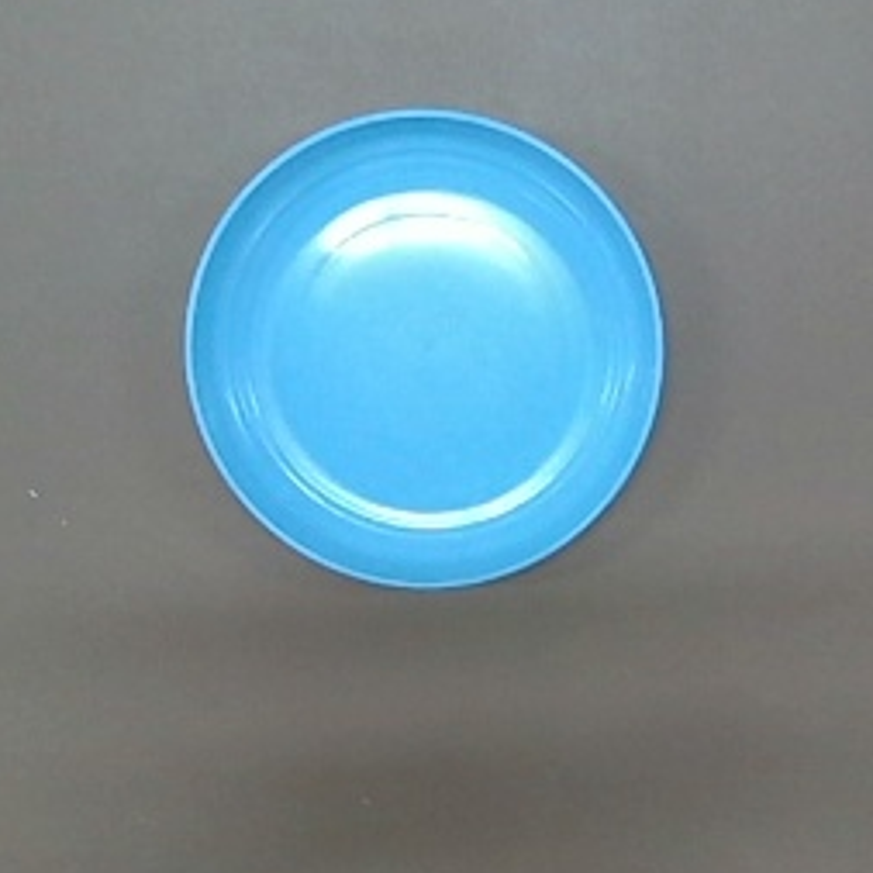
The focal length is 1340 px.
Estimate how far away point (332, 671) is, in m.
0.60
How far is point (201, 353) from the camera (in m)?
0.56
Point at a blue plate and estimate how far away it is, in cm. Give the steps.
Position in the image: (422, 312)
Edges: (424, 112), (424, 588)
Size in the image = 588 - 112 = 476 px
Physical size ~ 19.8 cm
Depth = focal length * physical size / size in the image = 1340 * 19.8 / 476 = 55.7 cm
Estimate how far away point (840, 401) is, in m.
0.59
